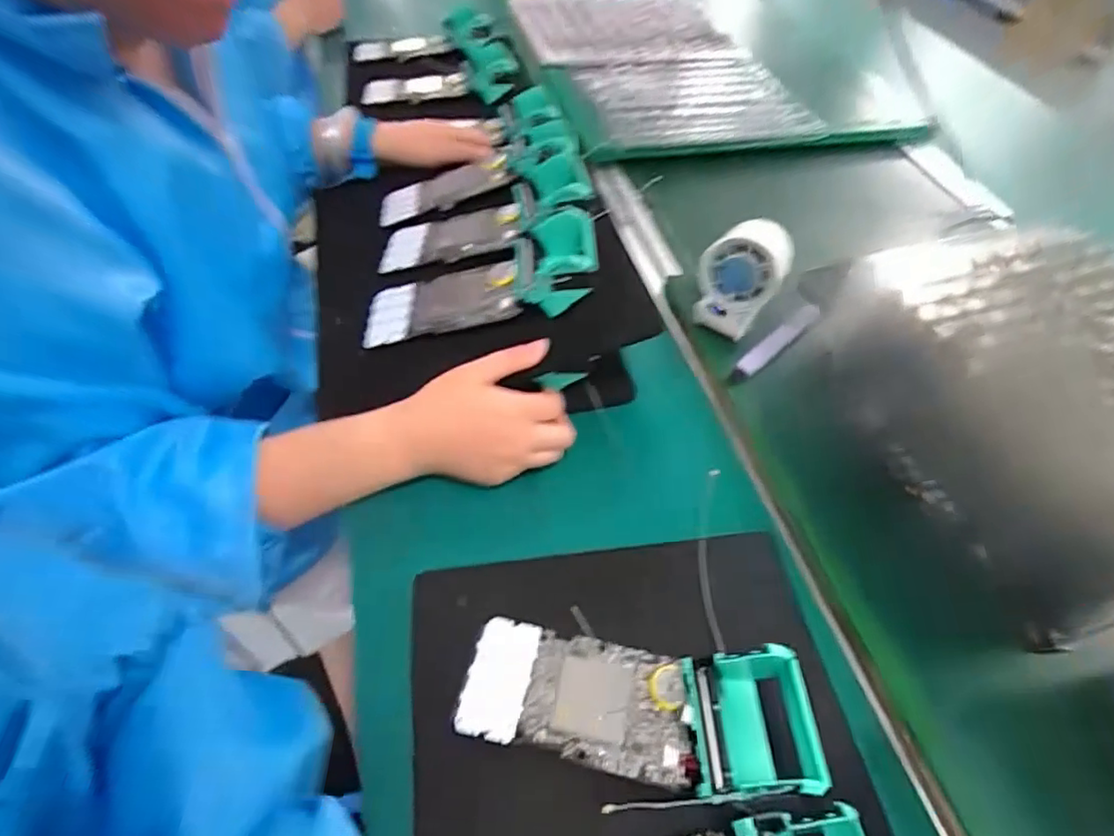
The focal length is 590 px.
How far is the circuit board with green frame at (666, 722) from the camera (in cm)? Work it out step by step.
Edge pixels: (458, 695), (819, 731)
Real size: about 19.8 cm
Size in the image = sqrt((819 - 458)^2 + (731 - 695)^2) = 363 px
Depth = focal length * real size / size in the image = 590 * 19.8 / 363 = 32.2 cm
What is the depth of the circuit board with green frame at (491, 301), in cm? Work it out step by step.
Edge pixels: (365, 327), (591, 288)
Real size: about 18.6 cm
Size in the image = sqrt((591 - 365)^2 + (327 - 288)^2) = 229 px
Depth = focal length * real size / size in the image = 590 * 18.6 / 229 = 47.9 cm
